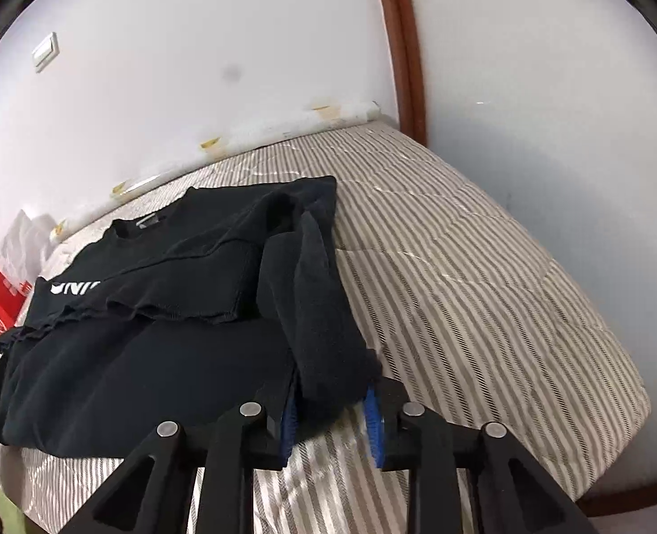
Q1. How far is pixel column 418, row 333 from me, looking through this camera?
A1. around 17.0 centimetres

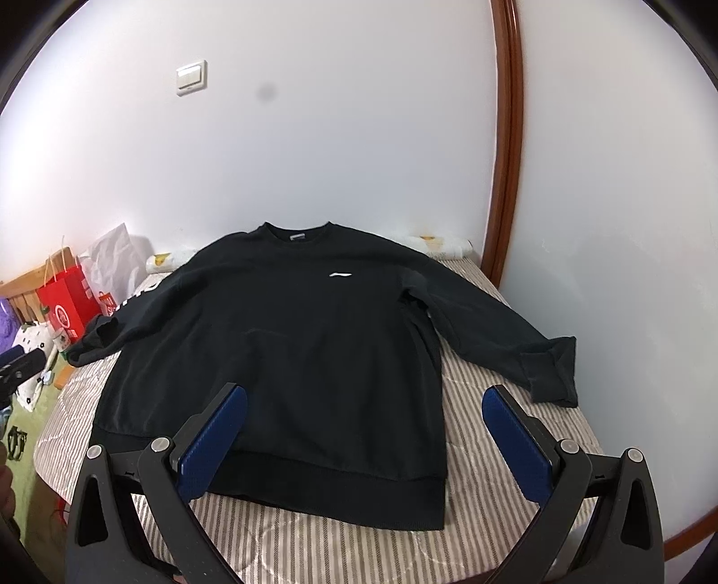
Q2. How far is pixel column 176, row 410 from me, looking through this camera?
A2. around 28.6 centimetres

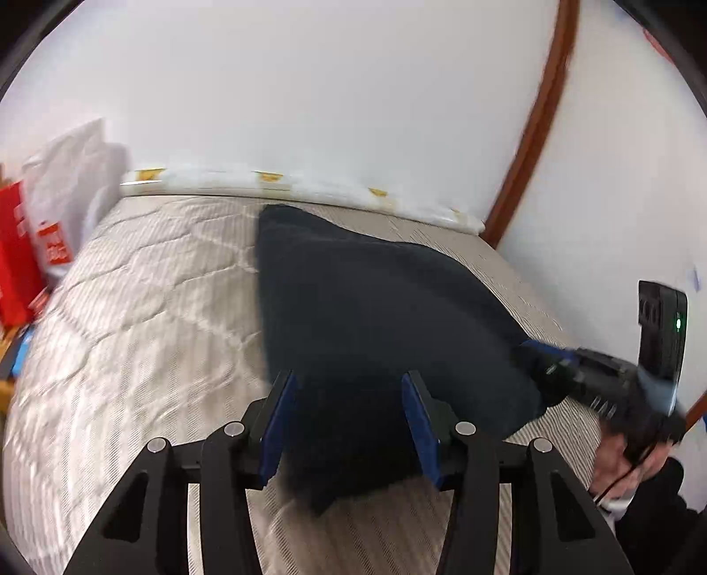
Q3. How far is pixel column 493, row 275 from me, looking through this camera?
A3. around 55.1 centimetres

